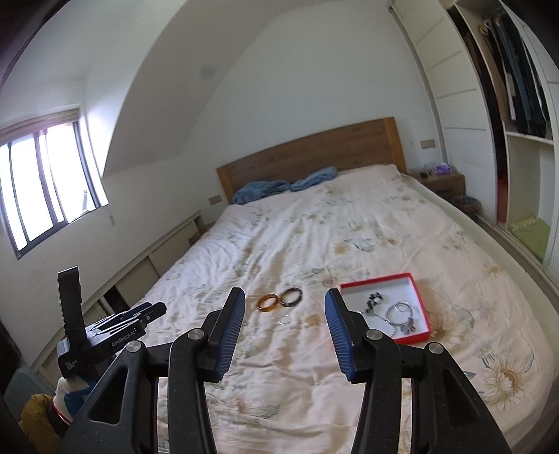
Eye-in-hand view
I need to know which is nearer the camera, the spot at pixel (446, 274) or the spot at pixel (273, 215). The spot at pixel (446, 274)
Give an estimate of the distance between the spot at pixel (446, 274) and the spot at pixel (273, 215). Approx. 1.18 m
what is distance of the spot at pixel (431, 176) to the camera Approx. 1.55 m
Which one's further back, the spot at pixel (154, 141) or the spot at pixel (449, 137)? The spot at pixel (154, 141)
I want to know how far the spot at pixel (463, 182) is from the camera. Approx. 1.38 m
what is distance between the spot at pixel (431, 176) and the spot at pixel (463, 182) Approx. 0.33 m
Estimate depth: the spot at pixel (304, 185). Approx. 1.71 m
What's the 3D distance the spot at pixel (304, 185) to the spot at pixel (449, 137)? Approx. 1.50 m
